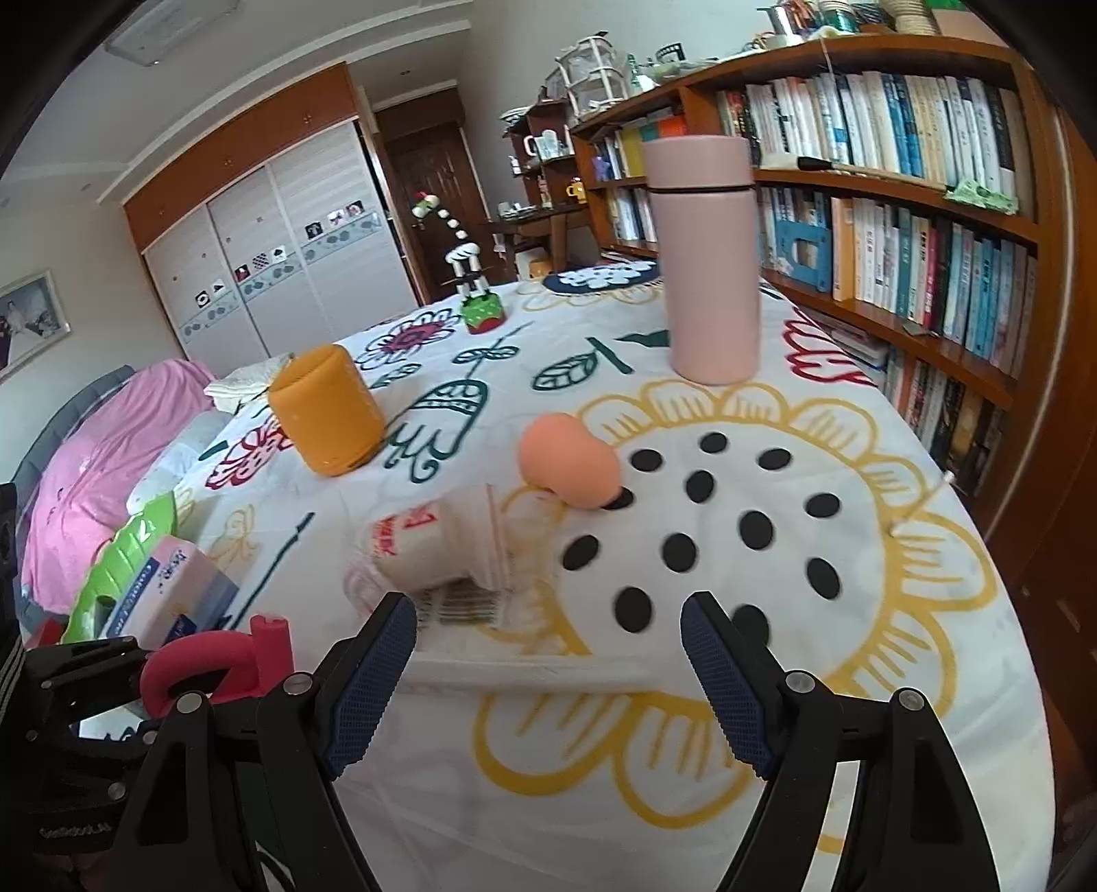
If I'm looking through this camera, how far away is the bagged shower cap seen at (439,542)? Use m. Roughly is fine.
0.17 m
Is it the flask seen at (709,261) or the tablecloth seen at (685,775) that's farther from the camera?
the flask
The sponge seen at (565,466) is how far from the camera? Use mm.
192 mm
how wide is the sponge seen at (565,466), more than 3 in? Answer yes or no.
no
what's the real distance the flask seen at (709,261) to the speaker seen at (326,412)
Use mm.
257 mm
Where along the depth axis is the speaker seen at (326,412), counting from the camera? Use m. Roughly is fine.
0.25 m
